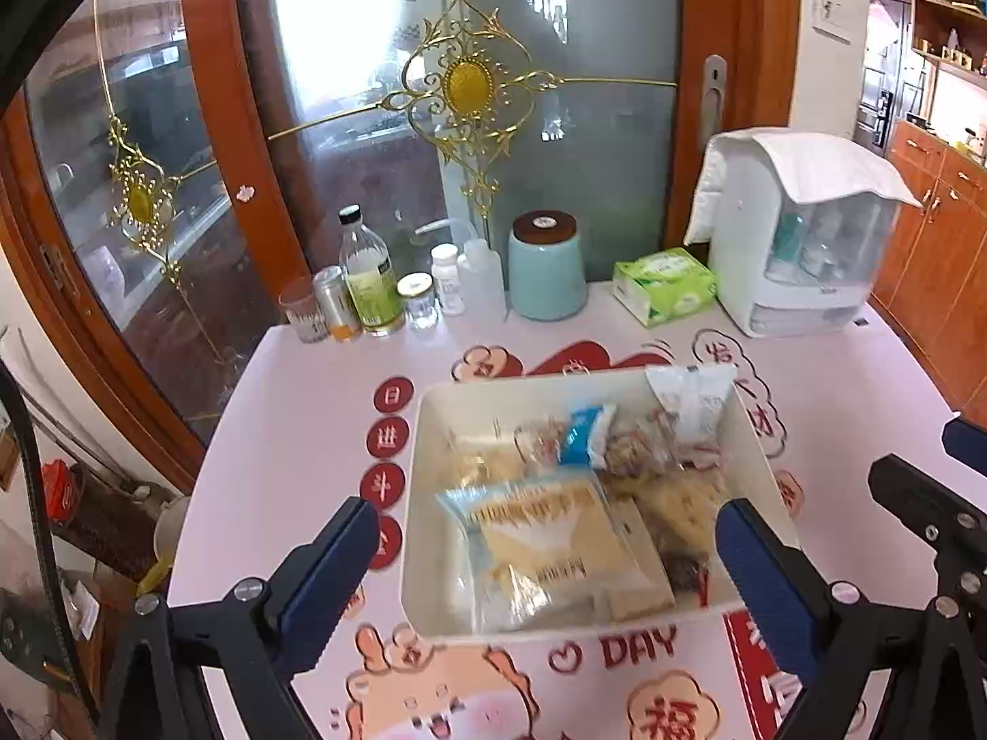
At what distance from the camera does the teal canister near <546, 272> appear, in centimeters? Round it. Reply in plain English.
The teal canister near <546, 272> lies at roughly 54 centimeters from the camera.

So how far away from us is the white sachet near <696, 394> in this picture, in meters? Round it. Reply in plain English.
From the lens, the white sachet near <696, 394> is about 0.38 meters away.

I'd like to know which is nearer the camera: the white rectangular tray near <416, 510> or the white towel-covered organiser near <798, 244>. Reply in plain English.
Of the white rectangular tray near <416, 510> and the white towel-covered organiser near <798, 244>, the one in front from the camera's view is the white rectangular tray.

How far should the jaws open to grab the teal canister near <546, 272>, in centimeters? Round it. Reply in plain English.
Measured across, the teal canister near <546, 272> comes to 10 centimeters.

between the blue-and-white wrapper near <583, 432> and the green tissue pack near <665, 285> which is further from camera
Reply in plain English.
Between the green tissue pack near <665, 285> and the blue-and-white wrapper near <583, 432>, the one that lies farther from the camera is the green tissue pack.

